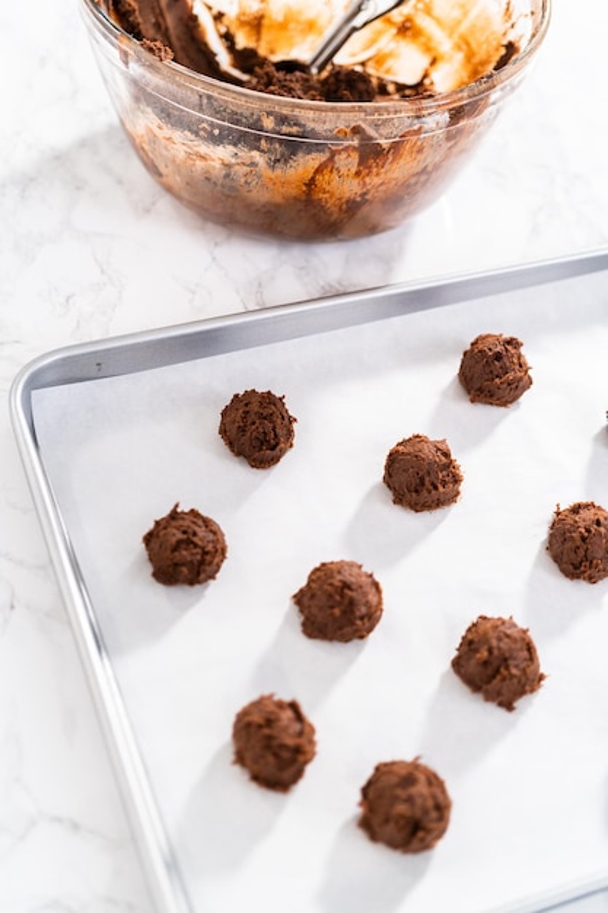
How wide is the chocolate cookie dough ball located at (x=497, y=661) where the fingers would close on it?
It measures about 3.8 centimetres.
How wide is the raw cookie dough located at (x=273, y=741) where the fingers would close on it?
It measures about 4.0 centimetres.
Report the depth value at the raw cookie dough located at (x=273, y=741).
Estimated at 65.6 centimetres.
